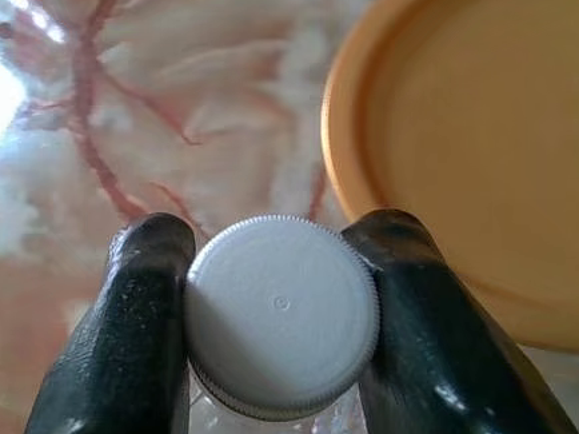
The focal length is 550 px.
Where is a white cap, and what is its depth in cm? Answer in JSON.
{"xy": [282, 302], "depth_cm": 7.6}
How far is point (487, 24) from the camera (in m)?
0.173
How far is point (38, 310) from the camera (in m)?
0.243
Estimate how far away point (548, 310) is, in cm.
13.5
